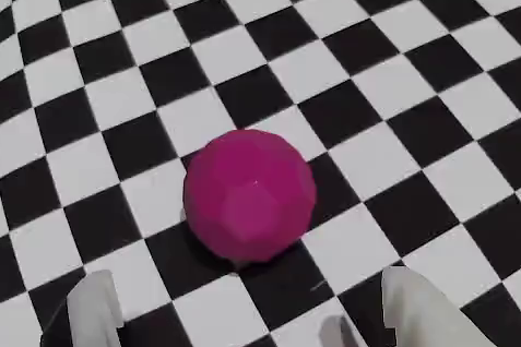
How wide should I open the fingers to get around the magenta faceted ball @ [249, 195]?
0.032 meters.
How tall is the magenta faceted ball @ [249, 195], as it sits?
0.031 meters.
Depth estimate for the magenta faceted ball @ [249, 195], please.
0.137 meters.
